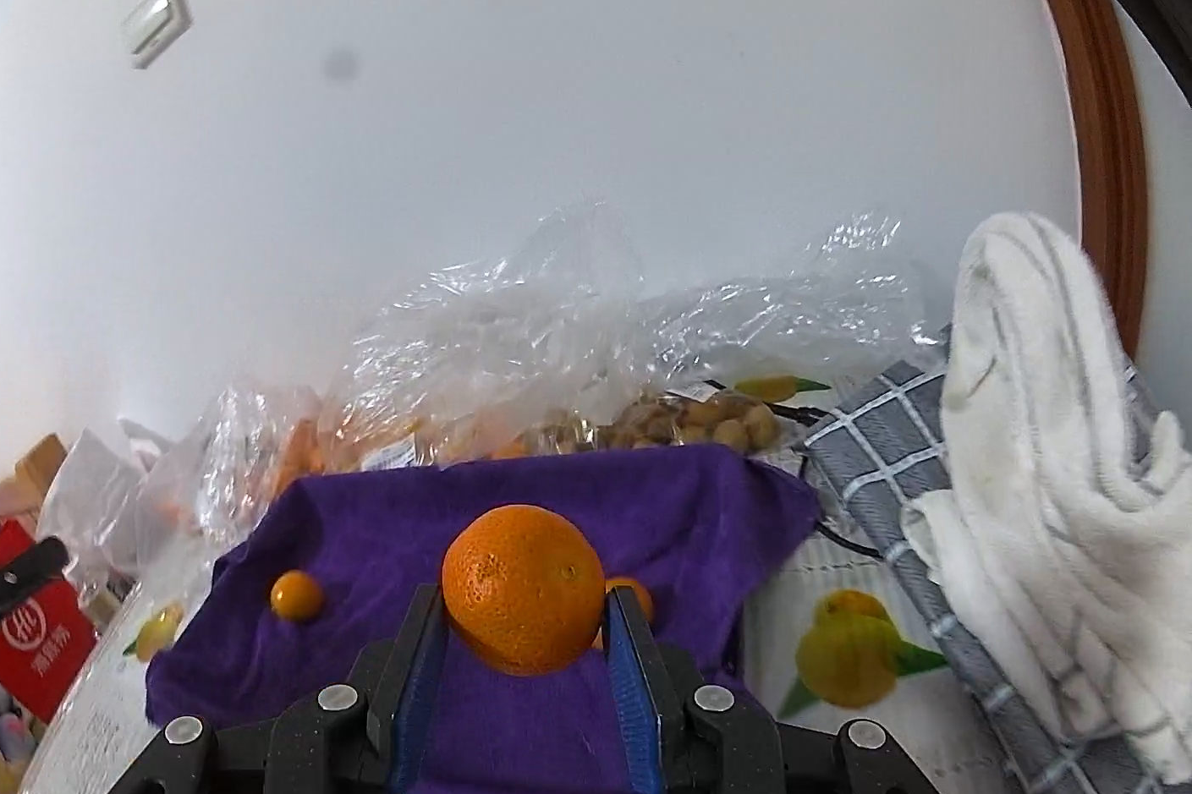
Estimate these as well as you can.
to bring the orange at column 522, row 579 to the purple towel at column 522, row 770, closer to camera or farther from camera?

Farther

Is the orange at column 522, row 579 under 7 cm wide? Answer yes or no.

Yes

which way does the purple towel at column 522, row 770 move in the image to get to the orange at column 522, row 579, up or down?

Up

